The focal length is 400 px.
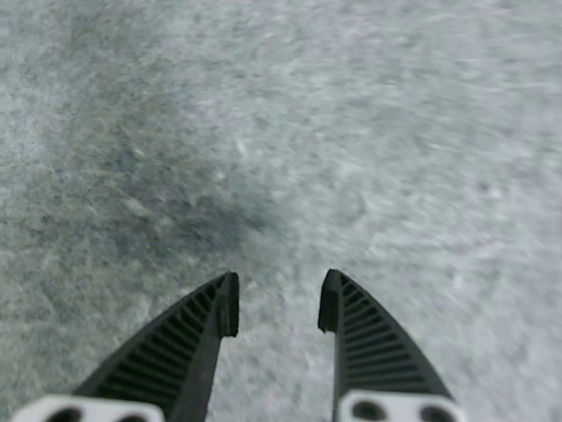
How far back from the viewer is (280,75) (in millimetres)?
173

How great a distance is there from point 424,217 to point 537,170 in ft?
0.153

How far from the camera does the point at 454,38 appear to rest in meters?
0.164

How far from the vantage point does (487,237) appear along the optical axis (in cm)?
15.7

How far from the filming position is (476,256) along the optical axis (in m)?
0.157

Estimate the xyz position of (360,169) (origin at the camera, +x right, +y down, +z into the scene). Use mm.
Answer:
(35, -15, 165)

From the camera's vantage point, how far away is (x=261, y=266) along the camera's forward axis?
168 mm

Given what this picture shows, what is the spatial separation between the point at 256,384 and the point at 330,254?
0.202ft

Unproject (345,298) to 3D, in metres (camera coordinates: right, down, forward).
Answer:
(0.019, 0.026, 0.111)

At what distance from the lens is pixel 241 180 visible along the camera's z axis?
0.563 feet

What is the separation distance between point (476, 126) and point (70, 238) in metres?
0.179

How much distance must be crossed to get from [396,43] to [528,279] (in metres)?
0.108

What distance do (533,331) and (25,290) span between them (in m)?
0.213

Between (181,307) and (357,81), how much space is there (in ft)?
0.384

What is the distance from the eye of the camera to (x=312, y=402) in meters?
0.162

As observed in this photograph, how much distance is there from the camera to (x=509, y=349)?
0.153 metres

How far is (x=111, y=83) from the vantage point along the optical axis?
0.603ft

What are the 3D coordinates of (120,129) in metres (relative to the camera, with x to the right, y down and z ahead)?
(-0.070, -0.034, 0.180)
